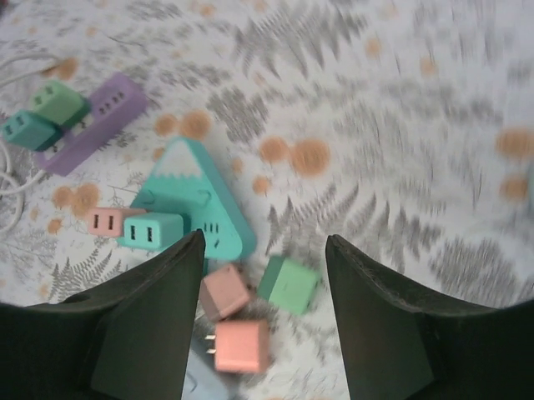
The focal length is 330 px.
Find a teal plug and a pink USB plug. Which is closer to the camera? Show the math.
Teal plug: pixel (25, 129), depth: about 37.2 cm
Pink USB plug: pixel (239, 349), depth: about 28.1 cm
Compare the depths: 28.1 < 37.2
Closer to the camera: pink USB plug
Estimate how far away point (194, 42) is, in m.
0.42
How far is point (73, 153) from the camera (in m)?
0.42
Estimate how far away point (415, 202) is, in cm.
28.9
